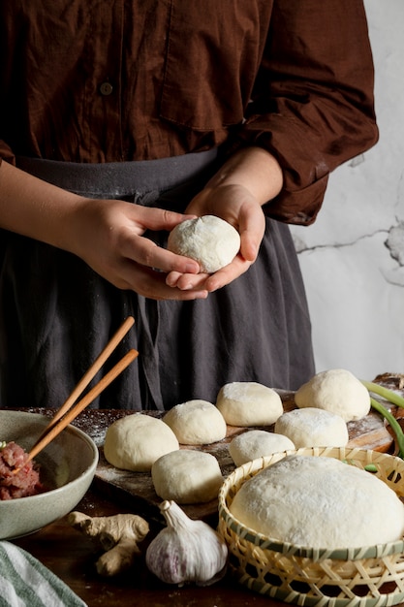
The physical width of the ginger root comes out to 5 centimeters.
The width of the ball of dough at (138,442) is 6 centimeters.
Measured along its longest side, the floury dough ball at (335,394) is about 7 centimeters.
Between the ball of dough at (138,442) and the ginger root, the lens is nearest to the ginger root.
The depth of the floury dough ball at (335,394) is 119 centimeters.
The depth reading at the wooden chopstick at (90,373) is 107 centimeters.
